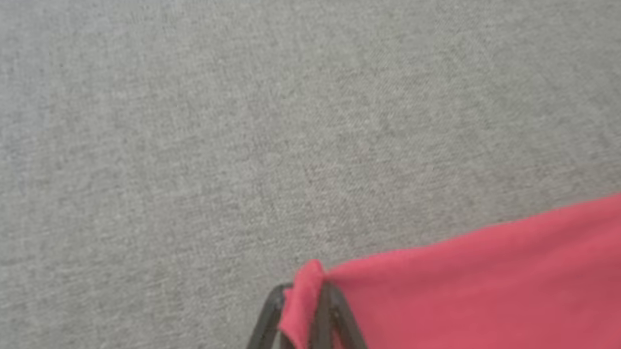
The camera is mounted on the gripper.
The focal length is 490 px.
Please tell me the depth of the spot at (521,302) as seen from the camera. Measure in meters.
~0.124 m
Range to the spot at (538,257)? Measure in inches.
~5.1 in
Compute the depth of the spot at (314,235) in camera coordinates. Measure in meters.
~0.132 m
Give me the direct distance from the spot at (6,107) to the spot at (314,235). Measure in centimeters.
~10.8 cm
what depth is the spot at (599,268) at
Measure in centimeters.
~12.9 cm
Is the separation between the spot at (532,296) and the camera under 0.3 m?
Yep
